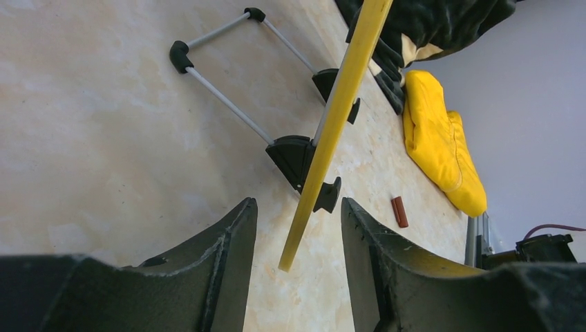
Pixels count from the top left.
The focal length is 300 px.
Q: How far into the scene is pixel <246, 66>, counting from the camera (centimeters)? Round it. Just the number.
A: 28
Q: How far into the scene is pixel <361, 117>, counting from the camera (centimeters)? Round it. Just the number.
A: 44
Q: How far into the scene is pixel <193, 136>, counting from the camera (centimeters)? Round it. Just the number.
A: 20
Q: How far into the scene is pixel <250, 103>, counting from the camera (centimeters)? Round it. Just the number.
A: 26
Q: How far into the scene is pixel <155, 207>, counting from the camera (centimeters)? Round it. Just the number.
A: 16
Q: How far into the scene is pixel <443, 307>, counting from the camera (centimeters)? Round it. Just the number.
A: 5
